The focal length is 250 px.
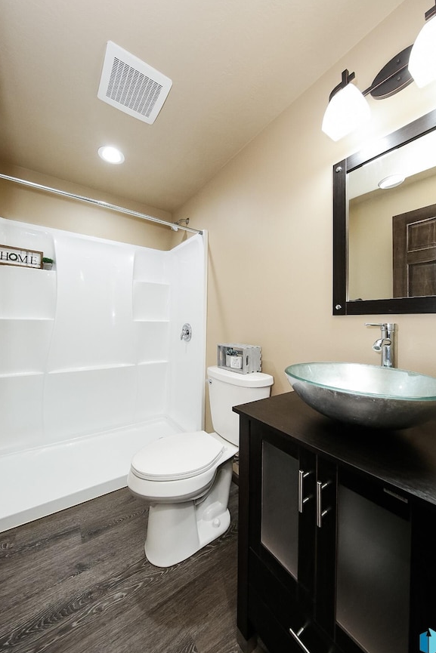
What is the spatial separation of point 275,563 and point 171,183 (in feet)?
7.92

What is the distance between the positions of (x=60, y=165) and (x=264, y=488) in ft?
8.21

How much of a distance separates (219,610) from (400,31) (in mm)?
2334

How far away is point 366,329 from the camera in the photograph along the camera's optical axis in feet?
3.37

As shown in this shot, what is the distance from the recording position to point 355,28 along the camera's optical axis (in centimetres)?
97

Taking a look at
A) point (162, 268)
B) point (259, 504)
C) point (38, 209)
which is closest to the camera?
point (259, 504)

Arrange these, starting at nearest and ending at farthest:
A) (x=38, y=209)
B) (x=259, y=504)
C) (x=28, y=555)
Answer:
(x=259, y=504), (x=28, y=555), (x=38, y=209)

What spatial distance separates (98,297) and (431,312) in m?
2.32

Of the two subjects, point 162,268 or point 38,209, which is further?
point 162,268

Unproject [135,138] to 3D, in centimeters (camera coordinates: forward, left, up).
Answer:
(157, 54, 123)

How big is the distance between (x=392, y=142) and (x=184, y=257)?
1.74 m

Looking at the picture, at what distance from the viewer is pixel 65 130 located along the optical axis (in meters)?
1.53

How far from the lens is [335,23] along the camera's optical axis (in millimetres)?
956

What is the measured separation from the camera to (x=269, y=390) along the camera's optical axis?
55.8 inches

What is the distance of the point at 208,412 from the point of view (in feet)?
6.72

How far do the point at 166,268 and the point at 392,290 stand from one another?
2148 millimetres

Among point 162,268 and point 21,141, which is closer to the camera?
point 21,141

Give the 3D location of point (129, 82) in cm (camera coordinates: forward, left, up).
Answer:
(119, 44, 122)

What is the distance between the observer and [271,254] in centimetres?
144

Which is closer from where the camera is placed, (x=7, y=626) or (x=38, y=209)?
(x=7, y=626)

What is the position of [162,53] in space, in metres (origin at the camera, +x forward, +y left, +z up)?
(1.07, 0.25, 1.22)

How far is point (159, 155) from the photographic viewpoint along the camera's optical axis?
5.72ft

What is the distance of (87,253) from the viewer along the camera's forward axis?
7.20ft
